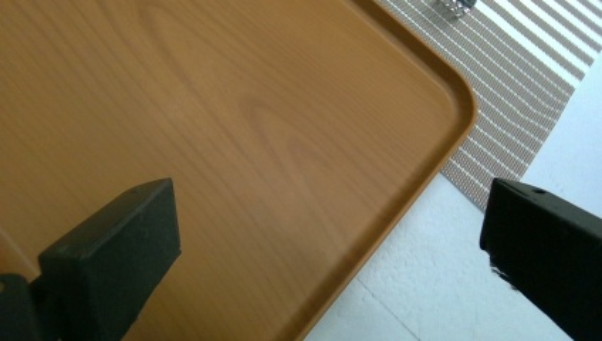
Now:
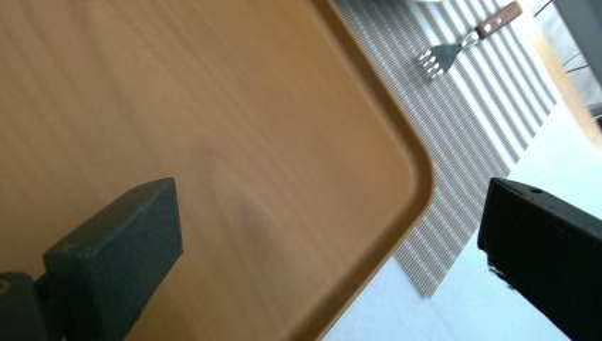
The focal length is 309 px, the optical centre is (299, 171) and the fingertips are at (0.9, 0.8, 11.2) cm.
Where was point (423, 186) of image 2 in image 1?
[464, 111]
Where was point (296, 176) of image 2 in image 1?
[333, 116]
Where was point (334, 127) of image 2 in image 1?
[362, 71]
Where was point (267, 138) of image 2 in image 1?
[303, 88]
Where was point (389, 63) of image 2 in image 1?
[408, 10]
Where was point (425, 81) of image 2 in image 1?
[450, 19]
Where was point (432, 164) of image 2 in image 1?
[471, 89]
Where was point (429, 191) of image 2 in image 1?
[471, 114]
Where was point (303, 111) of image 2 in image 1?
[331, 63]
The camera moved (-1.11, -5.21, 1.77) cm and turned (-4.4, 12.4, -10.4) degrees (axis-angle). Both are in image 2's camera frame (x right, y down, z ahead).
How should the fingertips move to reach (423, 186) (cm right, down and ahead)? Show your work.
Same point in image 1: (464, 111)
Lens distortion: small
With the camera's turn undone = (464, 111) rotated by (4.4, -12.4, 10.4) degrees = (397, 115)
Shift in y = 115 - 186 = -71 px
Pixels from centre = 115 - 171 = -56 px
Depth = (focal length * move down - pixels from centre * move ahead) / shift = (309 * (-5.21) - (-56) * 1.77) / (-71) = (-1609.89 - (-99.12)) / (-71) = -1510.77 / (-71) = 21.3 cm
Right of the camera = (x - centre x) * depth / focal length = (423 - 299) * 21.3 / 309 = 8.5 cm
Down from the camera = (y - centre y) * depth / focal length = (186 - 171) * 21.3 / 309 = 1.0 cm
From the fingertips = (right, down, depth) - fingertips = (8.5, 1.0, 21.3) - (0.9, 0.8, 11.2) = (7.6, 0.2, 10.1) cm
Would the fingertips close on that exact spot? no
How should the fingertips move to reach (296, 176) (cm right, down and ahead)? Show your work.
Same point in image 1: (333, 116)
Lens distortion: small
With the camera's turn undone = (333, 116) rotated by (4.4, -12.4, 10.4) degrees = (278, 93)
Shift in y = 93 - 176 = -83 px
Pixels from centre = 93 - 171 = -78 px
Depth = (focal length * move down - pixels from centre * move ahead) / shift = (309 * (-5.21) - (-78) * 1.77) / (-83) = (-1609.89 - (-138.06)) / (-83) = -1471.83 / (-83) = 17.7 cm
Right of the camera = (x - centre x) * depth / focal length = (296 - 299) * 17.7 / 309 = -0.2 cm
Down from the camera = (y - centre y) * depth / focal length = (176 - 171) * 17.7 / 309 = 0.3 cm
From the fingertips = (right, down, depth) - fingertips = (-0.2, 0.3, 17.7) - (0.9, 0.8, 11.2) = (-1.1, -0.5, 6.5) cm
Would the fingertips close on that exact spot? no
